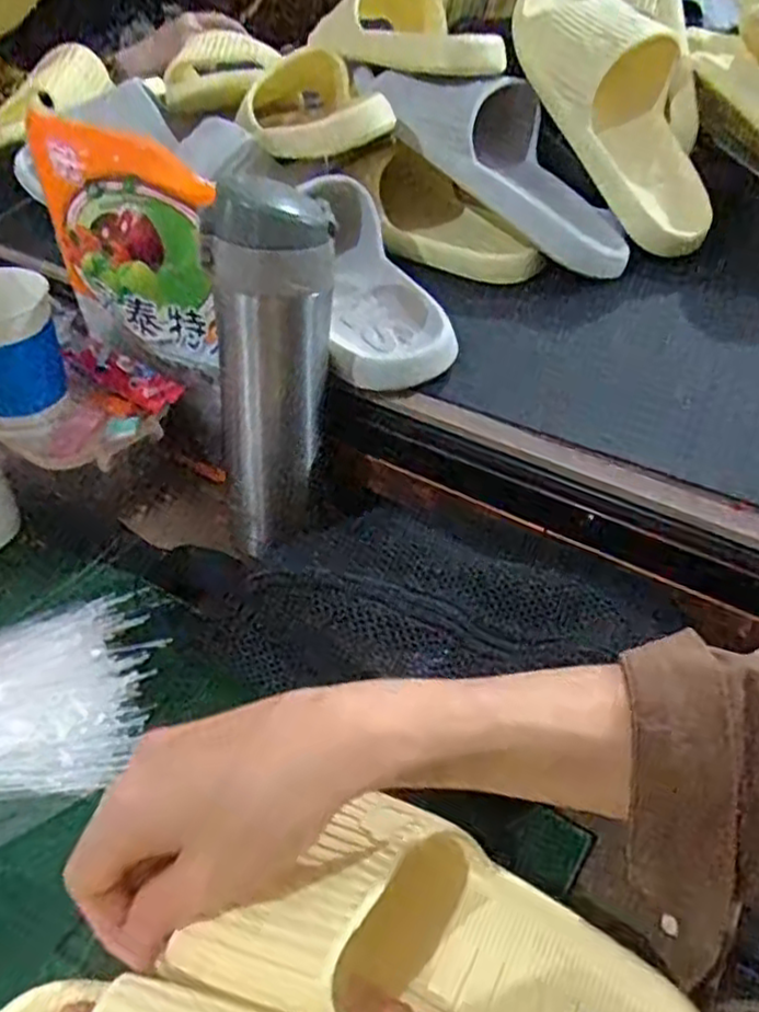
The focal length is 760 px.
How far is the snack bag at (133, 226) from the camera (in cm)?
49.4
